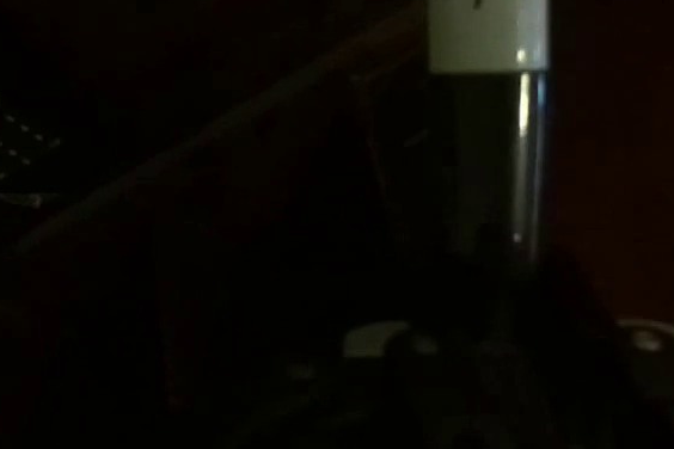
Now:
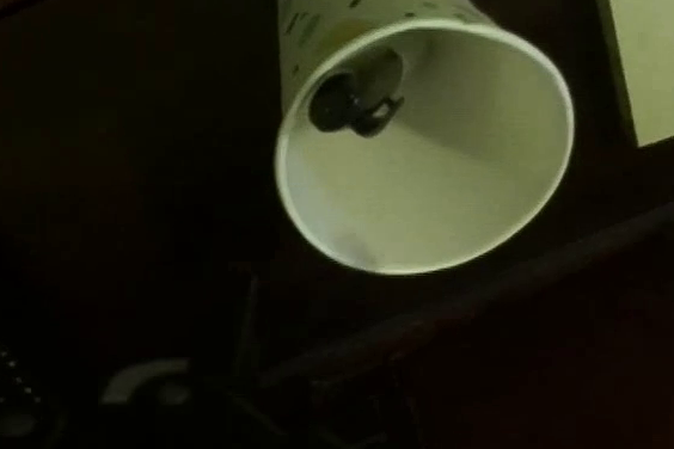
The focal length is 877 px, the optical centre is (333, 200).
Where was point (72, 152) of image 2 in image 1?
out of view
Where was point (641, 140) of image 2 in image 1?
out of view
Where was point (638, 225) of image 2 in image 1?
out of view
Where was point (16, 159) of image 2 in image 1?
out of view
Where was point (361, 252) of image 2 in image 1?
moved
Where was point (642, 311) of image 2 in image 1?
out of view
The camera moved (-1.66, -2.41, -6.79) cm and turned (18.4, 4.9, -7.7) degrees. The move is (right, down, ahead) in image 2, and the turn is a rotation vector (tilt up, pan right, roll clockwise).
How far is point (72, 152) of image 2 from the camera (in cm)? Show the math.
Same point in image 1: out of view, so can't triangulate
Depth by eye ~ 35.9 cm
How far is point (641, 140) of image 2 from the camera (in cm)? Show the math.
Same point in image 1: out of view, so can't triangulate
Depth by eye ~ 38.0 cm
